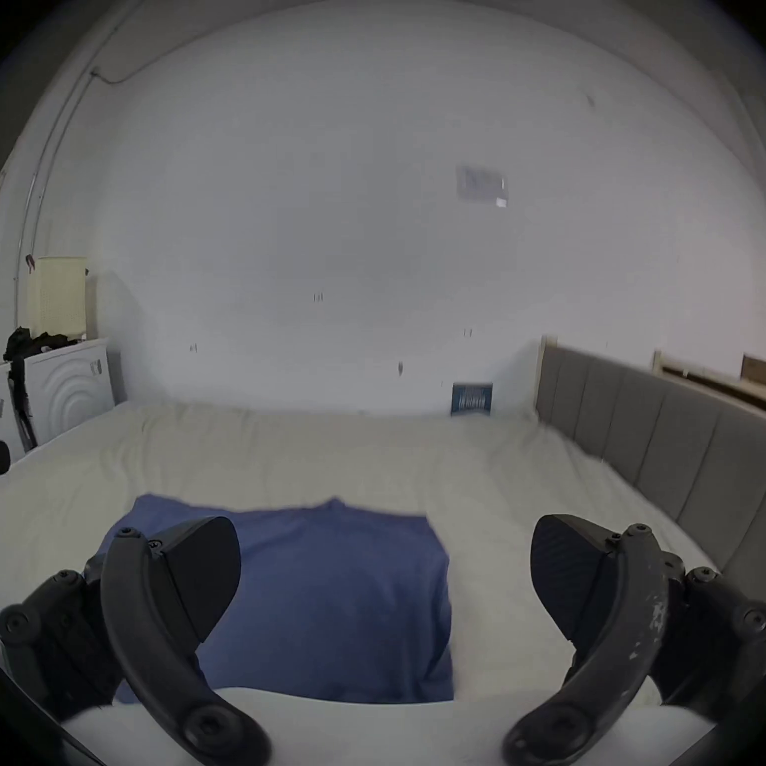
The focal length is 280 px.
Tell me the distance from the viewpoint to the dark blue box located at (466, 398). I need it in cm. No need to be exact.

About 119 centimeters

